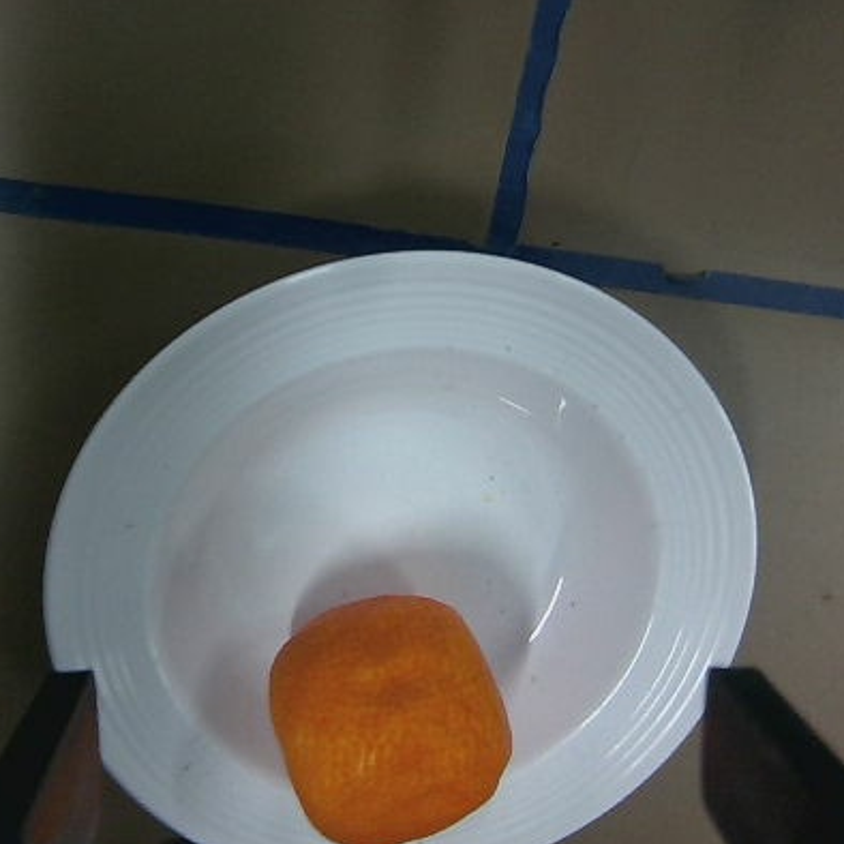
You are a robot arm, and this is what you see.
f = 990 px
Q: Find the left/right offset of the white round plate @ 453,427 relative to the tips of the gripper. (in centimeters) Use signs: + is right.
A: 3.5
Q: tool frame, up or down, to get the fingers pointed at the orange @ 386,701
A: down
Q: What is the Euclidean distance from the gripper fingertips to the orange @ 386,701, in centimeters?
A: 14.6
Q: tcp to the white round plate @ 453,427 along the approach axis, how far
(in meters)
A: 0.180
